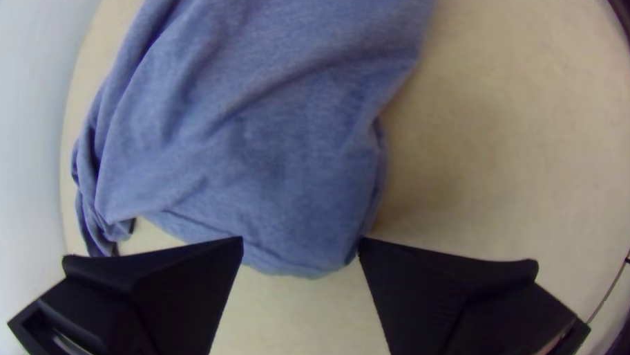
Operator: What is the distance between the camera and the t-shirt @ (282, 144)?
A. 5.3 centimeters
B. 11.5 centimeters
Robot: B. 11.5 centimeters
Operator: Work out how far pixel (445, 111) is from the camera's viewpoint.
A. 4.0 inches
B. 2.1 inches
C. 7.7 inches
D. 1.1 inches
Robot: A. 4.0 inches
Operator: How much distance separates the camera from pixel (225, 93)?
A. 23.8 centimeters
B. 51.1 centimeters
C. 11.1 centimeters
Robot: C. 11.1 centimeters
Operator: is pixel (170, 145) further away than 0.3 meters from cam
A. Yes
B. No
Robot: B. No
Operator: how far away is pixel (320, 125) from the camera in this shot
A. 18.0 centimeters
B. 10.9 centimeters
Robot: B. 10.9 centimeters
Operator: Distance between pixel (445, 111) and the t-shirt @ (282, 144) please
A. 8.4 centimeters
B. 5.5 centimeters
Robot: A. 8.4 centimeters
